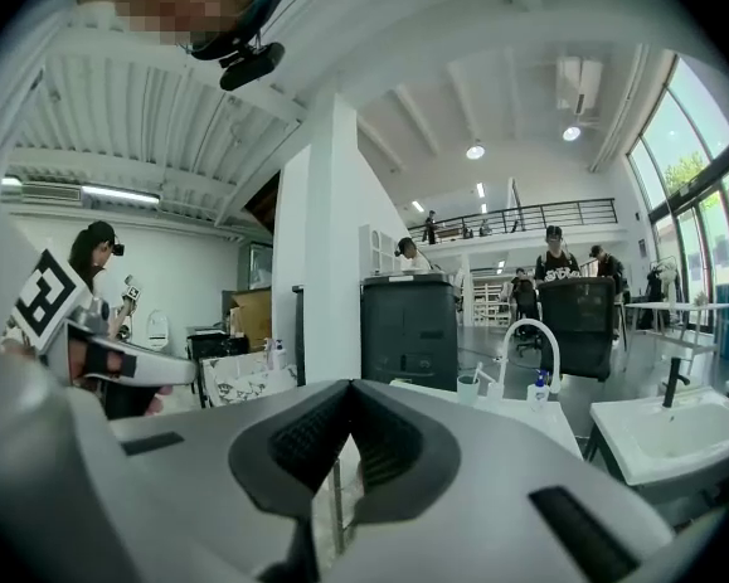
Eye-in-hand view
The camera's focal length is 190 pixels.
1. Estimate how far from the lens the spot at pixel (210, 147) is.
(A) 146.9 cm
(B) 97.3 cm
A
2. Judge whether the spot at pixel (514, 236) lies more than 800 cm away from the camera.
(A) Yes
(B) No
B
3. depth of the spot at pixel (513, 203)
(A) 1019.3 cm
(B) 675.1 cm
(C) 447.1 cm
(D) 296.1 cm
C
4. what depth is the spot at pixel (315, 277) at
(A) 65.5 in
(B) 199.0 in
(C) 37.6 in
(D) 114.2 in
C
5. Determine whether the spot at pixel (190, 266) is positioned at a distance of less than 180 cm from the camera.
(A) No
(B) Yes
A
